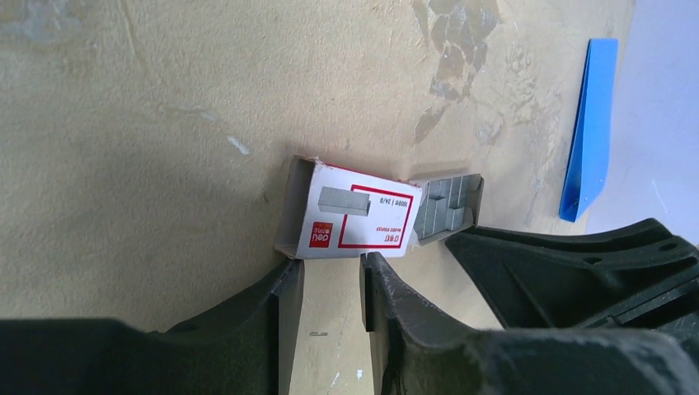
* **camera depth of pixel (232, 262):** 0.130 m
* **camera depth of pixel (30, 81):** 0.081 m
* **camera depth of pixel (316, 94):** 0.141 m
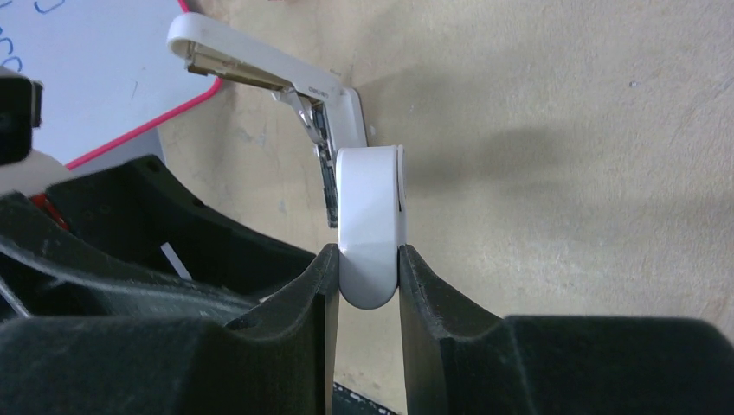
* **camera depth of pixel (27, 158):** 0.184 m
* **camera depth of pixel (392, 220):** 0.137 m
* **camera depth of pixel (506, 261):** 0.210 m
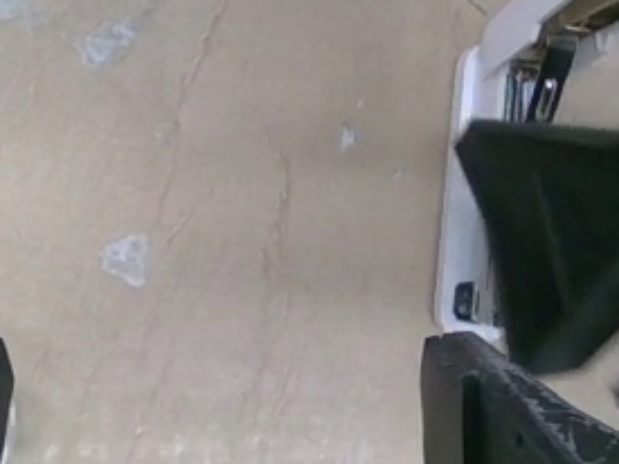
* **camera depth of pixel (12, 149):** 0.300 m
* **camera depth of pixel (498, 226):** 0.259 m
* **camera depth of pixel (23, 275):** 0.305 m
